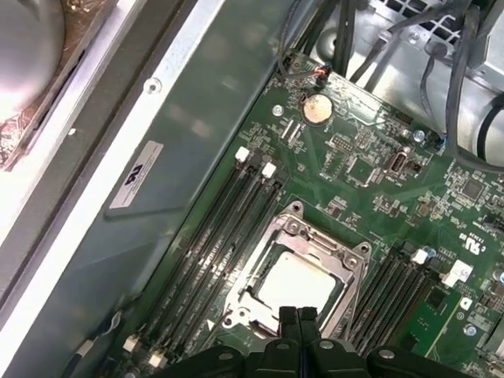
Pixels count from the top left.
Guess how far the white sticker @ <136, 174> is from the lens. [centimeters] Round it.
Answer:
about 14 cm
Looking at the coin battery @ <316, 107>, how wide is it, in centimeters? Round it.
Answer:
about 2 cm
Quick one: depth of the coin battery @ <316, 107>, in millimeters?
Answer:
about 239 mm
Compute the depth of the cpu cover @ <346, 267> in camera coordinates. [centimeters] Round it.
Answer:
about 24 cm
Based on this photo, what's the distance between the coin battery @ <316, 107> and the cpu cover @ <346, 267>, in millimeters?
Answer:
about 112 mm
